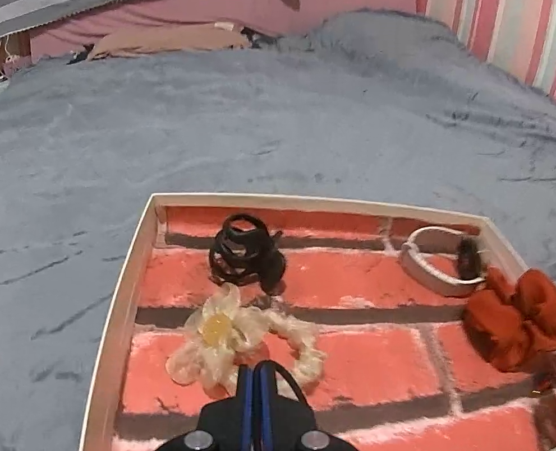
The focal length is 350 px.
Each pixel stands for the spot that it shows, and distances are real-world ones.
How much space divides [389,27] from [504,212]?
126.1 centimetres

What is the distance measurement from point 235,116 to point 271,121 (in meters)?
0.058

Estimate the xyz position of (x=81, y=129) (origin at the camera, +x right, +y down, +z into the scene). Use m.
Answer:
(-0.318, -0.172, 0.492)

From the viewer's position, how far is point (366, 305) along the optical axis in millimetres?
244

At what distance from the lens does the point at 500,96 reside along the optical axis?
0.636 m

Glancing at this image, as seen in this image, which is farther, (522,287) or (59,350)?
(522,287)

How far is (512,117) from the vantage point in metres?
0.585

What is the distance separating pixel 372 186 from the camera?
39.8 cm

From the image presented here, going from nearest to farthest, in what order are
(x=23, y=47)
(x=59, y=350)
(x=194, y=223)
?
1. (x=59, y=350)
2. (x=194, y=223)
3. (x=23, y=47)

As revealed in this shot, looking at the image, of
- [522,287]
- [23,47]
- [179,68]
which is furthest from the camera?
[23,47]

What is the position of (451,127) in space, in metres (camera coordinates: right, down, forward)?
(0.363, -0.218, 0.645)

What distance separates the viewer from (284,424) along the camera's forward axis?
0.249 ft

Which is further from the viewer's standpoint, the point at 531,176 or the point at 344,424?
the point at 531,176

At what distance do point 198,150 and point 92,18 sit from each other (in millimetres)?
1441

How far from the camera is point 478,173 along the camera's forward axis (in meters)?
0.486

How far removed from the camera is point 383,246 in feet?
0.999

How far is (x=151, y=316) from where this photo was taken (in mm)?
212

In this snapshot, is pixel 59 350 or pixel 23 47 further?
pixel 23 47

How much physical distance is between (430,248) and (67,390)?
0.309 m

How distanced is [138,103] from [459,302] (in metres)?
0.615

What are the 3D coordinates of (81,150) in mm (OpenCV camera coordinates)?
(-273, -117, 425)

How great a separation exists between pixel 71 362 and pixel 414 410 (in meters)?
0.215

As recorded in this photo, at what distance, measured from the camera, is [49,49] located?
1.250 m
